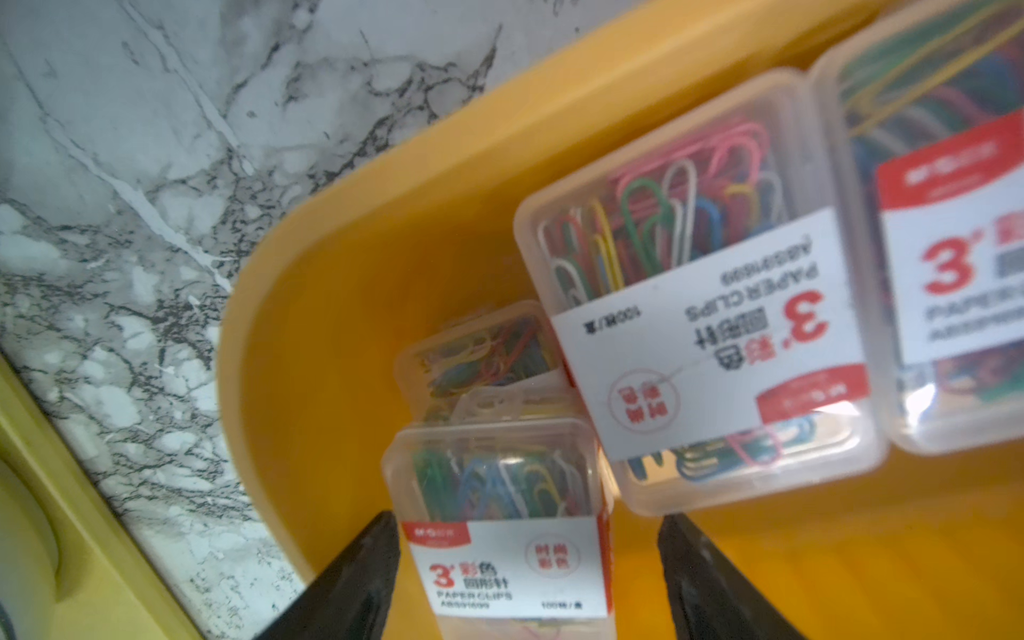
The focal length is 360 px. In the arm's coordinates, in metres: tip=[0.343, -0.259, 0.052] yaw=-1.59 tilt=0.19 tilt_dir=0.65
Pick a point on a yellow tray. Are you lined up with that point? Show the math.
Yellow tray: pixel (890, 554)
Spot straight below the gripper: (524, 528)
Offset right in the picture: about 0.118 m
Offset up in the picture: about -0.026 m
Picture right, in the arm's axes = (cos(yaw), sin(yaw)) = (cos(-1.59), sin(-1.59)) = (-0.019, -1.000)
Picture up, in the arm's axes = (-sin(yaw), cos(yaw)) = (1.000, -0.019)
Move = offset right * picture right + offset up * picture up = 0.118 * (-0.019, -1.000) + (-0.026) * (1.000, -0.019) = (-0.028, -0.118) m
Goal = tip + move = (0.343, -0.259) + (-0.028, -0.118) = (0.315, -0.377) m
Length of the move = sqrt((-0.028)^2 + (-0.118)^2) = 0.121 m
Lined up (within 0.02 m)? 0.121 >= 0.02, so no
